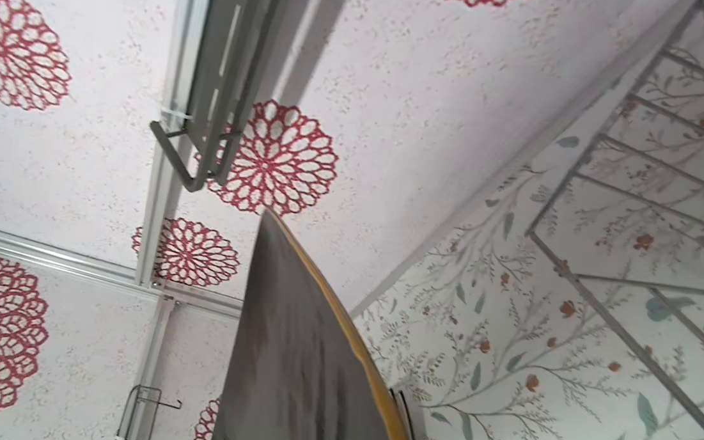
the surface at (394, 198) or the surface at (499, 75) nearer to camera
The surface at (499, 75).
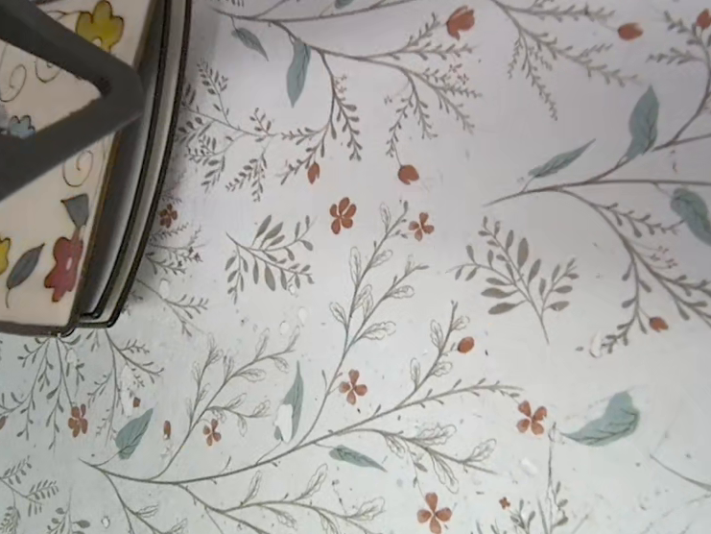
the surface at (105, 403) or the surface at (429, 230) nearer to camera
The surface at (429, 230).
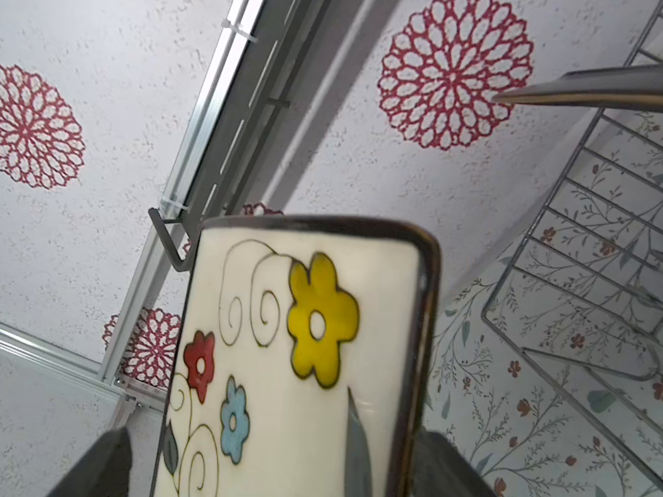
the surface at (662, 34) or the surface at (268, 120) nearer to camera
The surface at (268, 120).
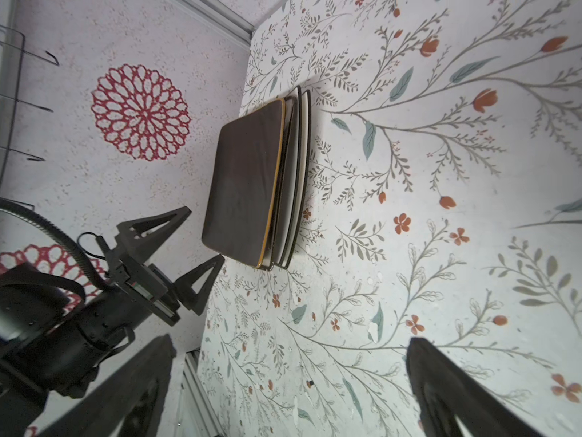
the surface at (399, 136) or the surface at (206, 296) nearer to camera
The surface at (399, 136).
